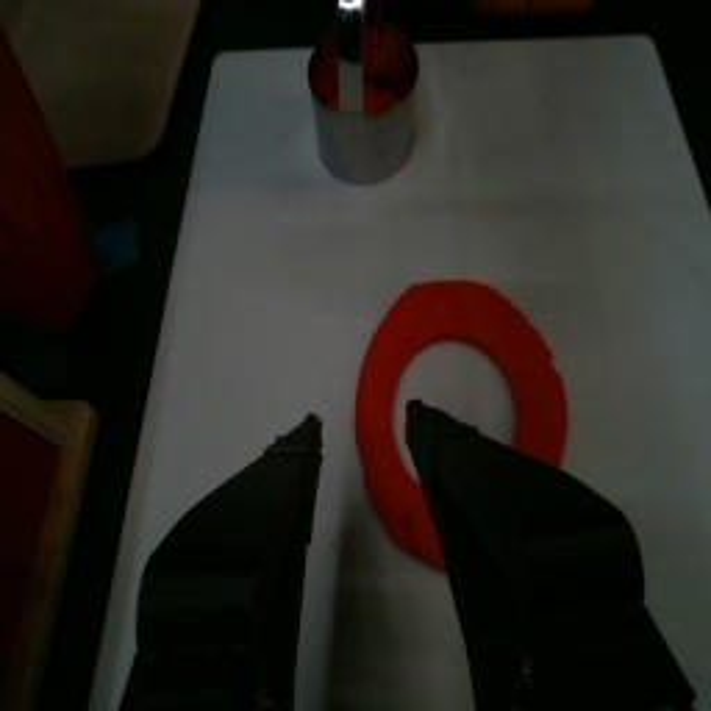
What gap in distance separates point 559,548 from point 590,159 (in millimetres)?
215

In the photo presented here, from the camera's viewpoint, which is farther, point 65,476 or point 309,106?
point 309,106

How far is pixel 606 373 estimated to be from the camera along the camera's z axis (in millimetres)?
190

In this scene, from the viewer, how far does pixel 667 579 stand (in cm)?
16.0

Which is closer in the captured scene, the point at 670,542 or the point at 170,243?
the point at 670,542

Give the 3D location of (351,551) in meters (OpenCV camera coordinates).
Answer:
(-0.002, 0.058, 0.172)

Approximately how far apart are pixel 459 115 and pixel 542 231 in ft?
0.250

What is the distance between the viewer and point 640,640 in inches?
2.66

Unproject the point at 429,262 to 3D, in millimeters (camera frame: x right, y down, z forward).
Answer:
(37, -35, 218)

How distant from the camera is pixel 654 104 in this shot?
0.807 feet

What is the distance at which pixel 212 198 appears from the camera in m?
0.244

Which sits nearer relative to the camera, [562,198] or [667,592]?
[667,592]

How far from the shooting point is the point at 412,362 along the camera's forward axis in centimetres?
20.0

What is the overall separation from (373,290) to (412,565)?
97 mm

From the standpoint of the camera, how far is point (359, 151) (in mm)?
226

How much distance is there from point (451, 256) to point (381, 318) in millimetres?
44

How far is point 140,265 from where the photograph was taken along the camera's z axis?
0.232 meters

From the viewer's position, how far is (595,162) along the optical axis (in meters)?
0.234

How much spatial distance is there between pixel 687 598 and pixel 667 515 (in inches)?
0.89

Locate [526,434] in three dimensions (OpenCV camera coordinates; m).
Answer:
(0.071, 0.024, 0.180)

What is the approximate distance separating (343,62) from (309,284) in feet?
0.266
